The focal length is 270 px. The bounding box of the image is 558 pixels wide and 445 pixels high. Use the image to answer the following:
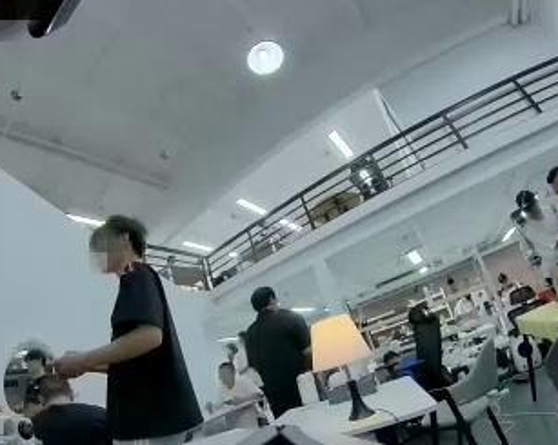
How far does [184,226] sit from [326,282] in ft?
13.75

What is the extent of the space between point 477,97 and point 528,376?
3680mm

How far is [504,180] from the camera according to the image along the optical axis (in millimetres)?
3136

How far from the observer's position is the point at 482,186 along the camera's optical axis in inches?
123.29

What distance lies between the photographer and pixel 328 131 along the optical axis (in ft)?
19.26

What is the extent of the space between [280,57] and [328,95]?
1326 millimetres

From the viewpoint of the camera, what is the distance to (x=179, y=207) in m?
6.84

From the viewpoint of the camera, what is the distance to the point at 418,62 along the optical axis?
4166 mm

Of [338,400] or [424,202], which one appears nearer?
[338,400]

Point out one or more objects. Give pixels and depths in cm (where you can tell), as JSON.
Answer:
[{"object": "yellow-green table", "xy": [546, 322]}, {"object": "lamp", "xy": [338, 344], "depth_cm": 78.7}, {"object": "white table", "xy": [389, 405]}]

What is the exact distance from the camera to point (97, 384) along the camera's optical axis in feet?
5.39

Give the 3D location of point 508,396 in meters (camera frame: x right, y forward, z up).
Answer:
(2.149, 1.725, -1.477)

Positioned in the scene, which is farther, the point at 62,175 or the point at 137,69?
the point at 62,175

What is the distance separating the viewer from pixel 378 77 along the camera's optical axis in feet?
14.49

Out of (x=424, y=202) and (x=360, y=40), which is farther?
(x=360, y=40)

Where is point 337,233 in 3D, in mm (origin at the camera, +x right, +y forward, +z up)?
(834, 3943, -142)

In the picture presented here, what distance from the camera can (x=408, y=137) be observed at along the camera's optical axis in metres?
4.03

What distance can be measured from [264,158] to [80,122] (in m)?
3.61
